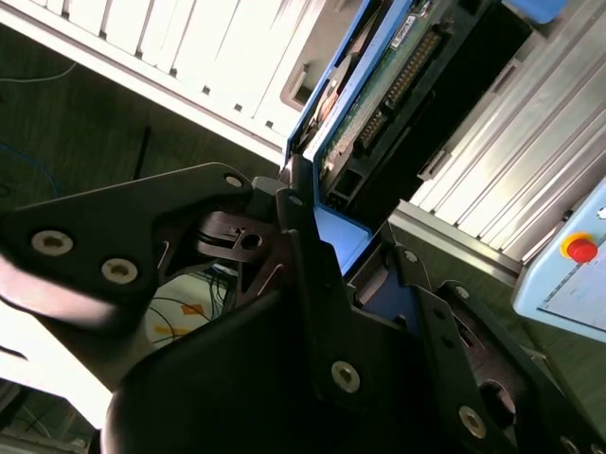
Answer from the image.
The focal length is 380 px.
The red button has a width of 1.2 inches.
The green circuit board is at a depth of 4.8 inches.
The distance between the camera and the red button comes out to 17.4 inches.
